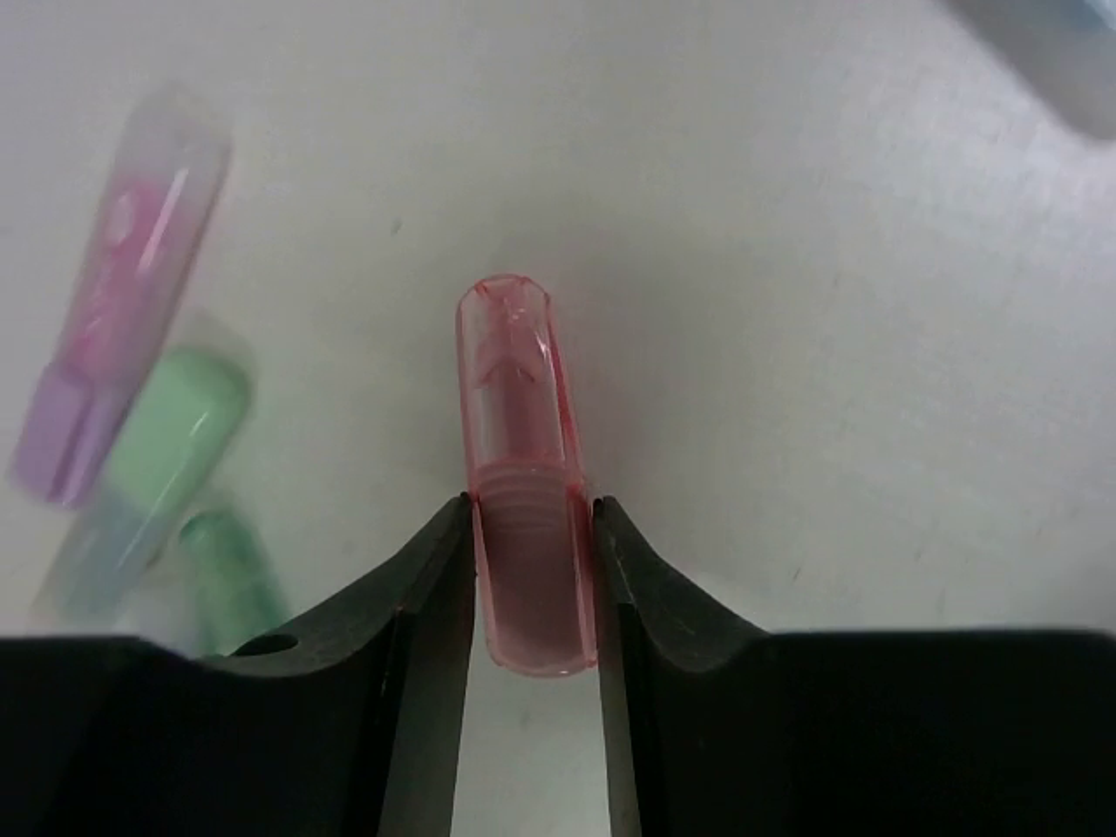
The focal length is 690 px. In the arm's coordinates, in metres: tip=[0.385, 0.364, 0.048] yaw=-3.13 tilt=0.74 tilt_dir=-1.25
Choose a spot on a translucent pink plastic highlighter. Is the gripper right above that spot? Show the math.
Translucent pink plastic highlighter: pixel (515, 403)
Going straight down, the gripper lands at: (537, 512)
Error right in the image ≈ -0.005 m
Error up in the image ≈ 0.024 m
Image right, in the arm's axes = (cos(yaw), sin(yaw)) = (cos(-3.13), sin(-3.13)) = (-1.000, -0.012)
Image up, in the arm's axes = (-sin(yaw), cos(yaw)) = (0.012, -1.000)
Move = error right × image right + error up × image up = -0.005 × (-1.000, -0.012) + 0.024 × (0.012, -1.000) = (0.005, -0.024) m
Goal = tip + move = (0.385, 0.364) + (0.005, -0.024) = (0.390, 0.340) m
Length of the move = √(0.005² + (-0.024)²) = 0.025 m
Lined up (within 0.02 m)? 0.025 ≥ 0.02, so no
